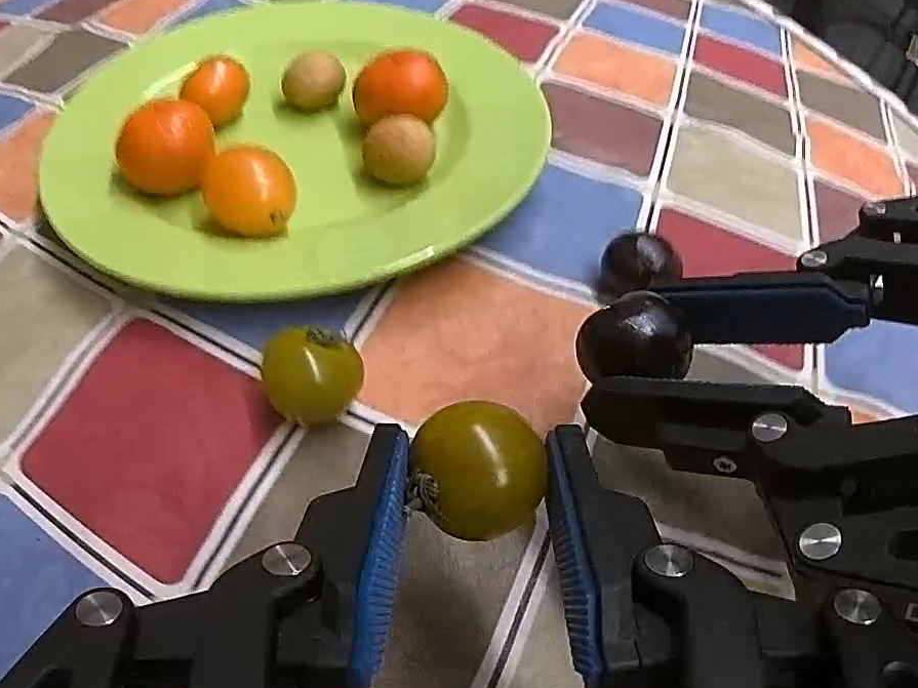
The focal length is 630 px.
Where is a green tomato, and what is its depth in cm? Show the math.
Position in the image: (479, 469)
Edge pixels: (472, 542), (483, 401)
Size in the image = sqrt((483 - 472)**2 + (542 - 401)**2) = 141 px
Actual size ~ 2.7 cm
Depth = focal length * actual size / size in the image = 630 * 2.7 / 141 = 12.1 cm
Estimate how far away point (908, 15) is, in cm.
103.1
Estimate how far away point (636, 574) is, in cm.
7.9
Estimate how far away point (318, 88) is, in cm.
25.9
